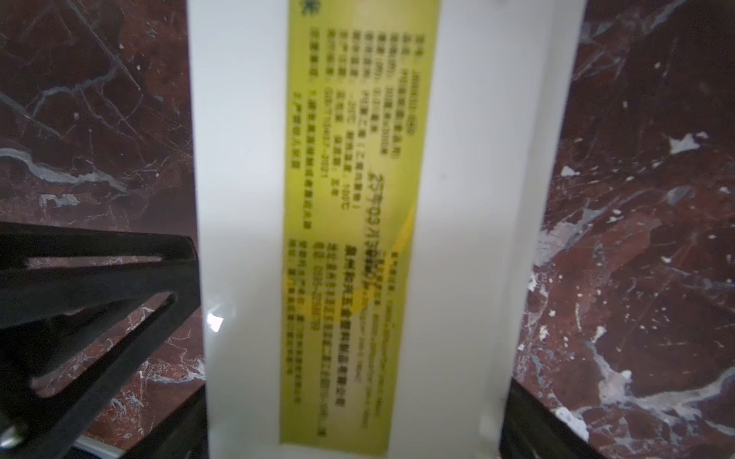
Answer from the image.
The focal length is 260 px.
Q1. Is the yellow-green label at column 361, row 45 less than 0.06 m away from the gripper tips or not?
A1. nope

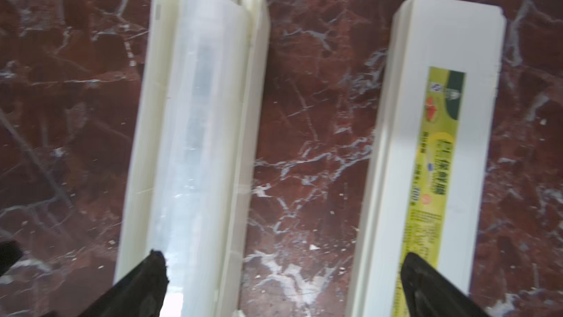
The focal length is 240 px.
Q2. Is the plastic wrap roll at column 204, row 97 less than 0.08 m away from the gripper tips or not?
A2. nope

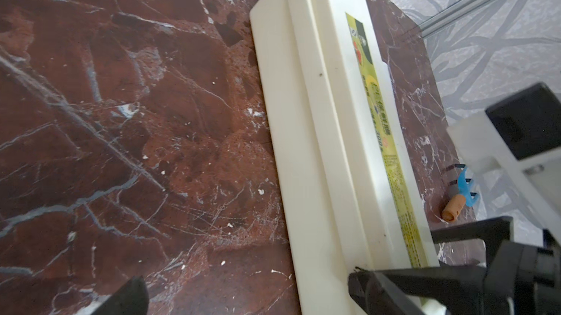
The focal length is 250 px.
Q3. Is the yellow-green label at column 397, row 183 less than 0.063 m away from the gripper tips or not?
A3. nope

